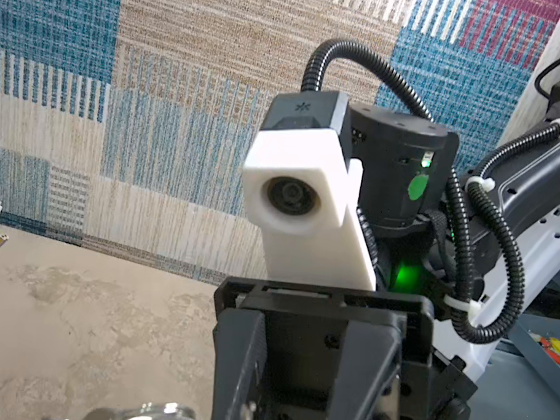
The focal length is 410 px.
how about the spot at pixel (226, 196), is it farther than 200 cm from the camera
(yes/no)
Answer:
No.
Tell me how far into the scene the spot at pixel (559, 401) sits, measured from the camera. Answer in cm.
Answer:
~70.7 cm.
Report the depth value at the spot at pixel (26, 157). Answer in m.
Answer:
~0.666 m.
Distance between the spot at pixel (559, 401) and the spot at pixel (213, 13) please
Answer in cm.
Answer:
~79.5 cm.
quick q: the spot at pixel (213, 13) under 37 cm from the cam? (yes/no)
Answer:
No.
